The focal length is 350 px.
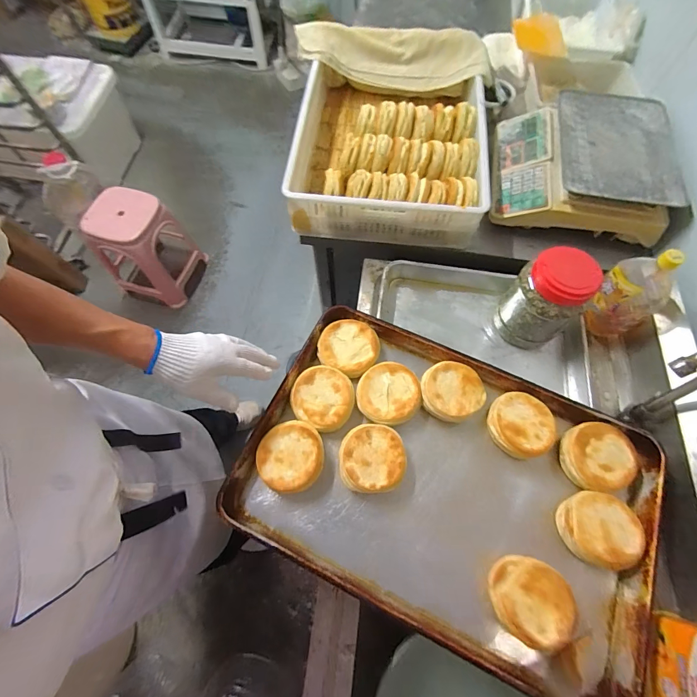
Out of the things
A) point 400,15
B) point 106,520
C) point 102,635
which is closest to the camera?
point 106,520

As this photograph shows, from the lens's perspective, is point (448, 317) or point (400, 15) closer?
point (448, 317)

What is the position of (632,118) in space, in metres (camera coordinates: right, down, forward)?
(0.680, -0.551, 0.837)

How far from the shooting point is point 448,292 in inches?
30.53

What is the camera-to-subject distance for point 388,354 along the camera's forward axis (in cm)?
67.8

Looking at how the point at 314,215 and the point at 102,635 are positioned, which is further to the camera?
the point at 314,215

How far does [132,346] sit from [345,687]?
0.582 metres

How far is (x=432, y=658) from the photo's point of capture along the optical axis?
0.733 metres

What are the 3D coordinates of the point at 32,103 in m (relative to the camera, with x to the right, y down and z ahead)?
(-1.601, -1.240, 1.767)

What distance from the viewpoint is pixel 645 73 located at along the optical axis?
1.005 meters

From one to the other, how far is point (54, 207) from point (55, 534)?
83.77 inches

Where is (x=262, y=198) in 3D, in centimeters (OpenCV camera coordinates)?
(-51.5, -90.0, 210.0)

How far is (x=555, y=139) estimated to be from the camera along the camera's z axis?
822 millimetres

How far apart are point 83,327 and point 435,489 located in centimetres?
55.4

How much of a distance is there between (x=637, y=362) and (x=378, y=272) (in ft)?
1.912

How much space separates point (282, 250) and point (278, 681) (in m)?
1.797

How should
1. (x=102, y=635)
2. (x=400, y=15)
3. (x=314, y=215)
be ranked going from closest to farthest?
(x=102, y=635)
(x=314, y=215)
(x=400, y=15)

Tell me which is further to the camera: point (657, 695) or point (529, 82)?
point (529, 82)

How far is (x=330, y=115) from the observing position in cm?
97.5

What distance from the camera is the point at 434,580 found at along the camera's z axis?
0.523 meters

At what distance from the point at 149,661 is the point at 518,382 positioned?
1478 mm

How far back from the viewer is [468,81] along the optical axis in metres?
0.920

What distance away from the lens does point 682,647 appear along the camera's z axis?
460mm
